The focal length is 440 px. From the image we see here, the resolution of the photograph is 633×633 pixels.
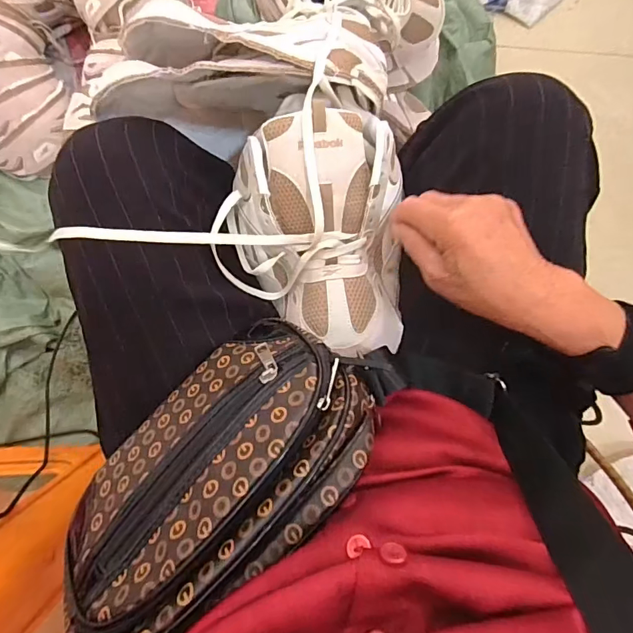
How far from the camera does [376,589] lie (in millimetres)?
212

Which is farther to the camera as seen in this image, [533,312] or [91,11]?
[91,11]

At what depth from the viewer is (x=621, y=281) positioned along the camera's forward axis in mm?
1042

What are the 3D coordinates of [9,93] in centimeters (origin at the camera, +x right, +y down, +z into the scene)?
(-46.8, -34.2, 62.7)

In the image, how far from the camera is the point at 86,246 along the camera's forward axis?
33.4 centimetres

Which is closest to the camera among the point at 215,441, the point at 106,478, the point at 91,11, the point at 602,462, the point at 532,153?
the point at 215,441

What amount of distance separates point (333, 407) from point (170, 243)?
7.19 inches

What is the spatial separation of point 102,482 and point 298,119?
0.306 meters

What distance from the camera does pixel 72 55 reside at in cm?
77.4

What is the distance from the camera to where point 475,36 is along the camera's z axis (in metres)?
0.800

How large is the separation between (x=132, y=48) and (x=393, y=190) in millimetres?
266

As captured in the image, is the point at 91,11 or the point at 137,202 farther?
the point at 91,11

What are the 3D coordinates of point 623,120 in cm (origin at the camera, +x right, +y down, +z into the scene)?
(65.5, -42.4, 93.9)

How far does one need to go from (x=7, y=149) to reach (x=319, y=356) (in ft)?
2.236

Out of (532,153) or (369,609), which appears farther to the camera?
(532,153)

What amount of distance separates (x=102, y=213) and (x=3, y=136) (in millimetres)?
500

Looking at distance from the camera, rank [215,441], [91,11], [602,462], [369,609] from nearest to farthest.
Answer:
[369,609]
[215,441]
[602,462]
[91,11]

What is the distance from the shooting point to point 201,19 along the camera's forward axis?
0.350m

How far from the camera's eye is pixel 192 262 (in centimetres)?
35.8

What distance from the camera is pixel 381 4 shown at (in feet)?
1.457

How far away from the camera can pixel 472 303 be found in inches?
12.47

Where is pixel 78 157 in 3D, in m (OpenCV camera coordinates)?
(-0.183, -0.124, 0.324)

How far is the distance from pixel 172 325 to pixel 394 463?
0.644 ft
